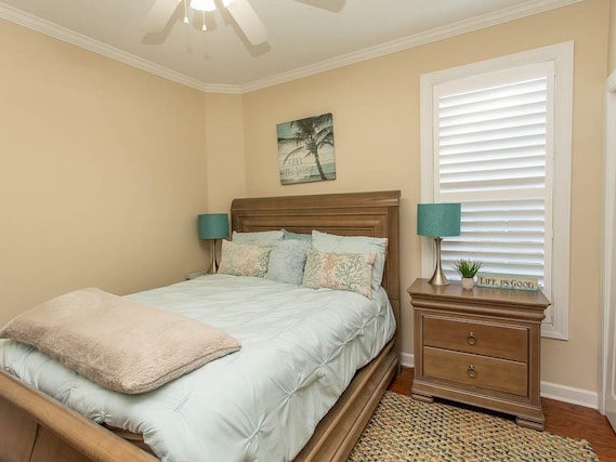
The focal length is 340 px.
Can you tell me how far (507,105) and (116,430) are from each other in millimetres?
2902

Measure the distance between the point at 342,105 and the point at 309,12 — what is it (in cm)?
89

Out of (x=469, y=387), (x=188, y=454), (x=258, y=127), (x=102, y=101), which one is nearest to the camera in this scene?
(x=188, y=454)

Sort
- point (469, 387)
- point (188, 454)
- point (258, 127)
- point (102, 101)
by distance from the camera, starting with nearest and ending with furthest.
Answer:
1. point (188, 454)
2. point (469, 387)
3. point (102, 101)
4. point (258, 127)

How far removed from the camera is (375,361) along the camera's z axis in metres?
2.31

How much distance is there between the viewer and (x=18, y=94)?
7.20ft

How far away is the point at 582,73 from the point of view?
226cm

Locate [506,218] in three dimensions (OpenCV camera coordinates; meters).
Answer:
(1.42, -0.09, 2.50)

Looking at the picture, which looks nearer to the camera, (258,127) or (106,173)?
(106,173)

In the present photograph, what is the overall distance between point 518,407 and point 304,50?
3.03 meters

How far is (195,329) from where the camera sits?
1.35 m

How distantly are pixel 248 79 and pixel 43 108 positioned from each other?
185cm

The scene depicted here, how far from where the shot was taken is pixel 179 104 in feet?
10.9

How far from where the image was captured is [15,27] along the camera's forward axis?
2.18 meters

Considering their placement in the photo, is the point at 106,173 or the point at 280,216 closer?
the point at 106,173

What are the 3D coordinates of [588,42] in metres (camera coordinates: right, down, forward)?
(1.79, -1.20, 2.24)

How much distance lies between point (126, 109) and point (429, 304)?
289cm

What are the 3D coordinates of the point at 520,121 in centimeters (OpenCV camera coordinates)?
(148, -76, 243)

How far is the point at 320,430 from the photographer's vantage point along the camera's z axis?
1.62 metres

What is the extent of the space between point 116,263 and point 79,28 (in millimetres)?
1795

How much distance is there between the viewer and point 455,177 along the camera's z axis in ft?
8.74

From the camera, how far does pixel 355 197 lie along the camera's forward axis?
9.60 ft

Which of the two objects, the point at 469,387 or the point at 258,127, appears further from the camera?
the point at 258,127
